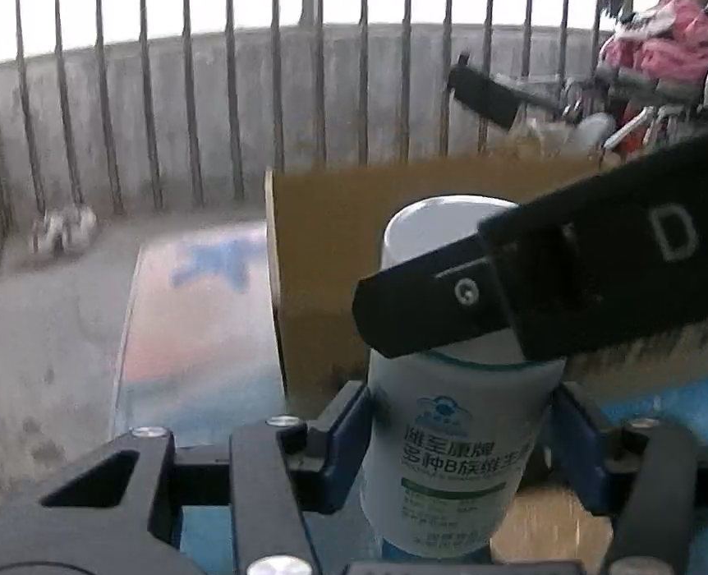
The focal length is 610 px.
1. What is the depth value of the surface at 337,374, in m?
0.34
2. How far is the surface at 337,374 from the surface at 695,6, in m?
1.63
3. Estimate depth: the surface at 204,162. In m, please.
2.15
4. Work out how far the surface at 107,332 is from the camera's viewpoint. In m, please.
1.45
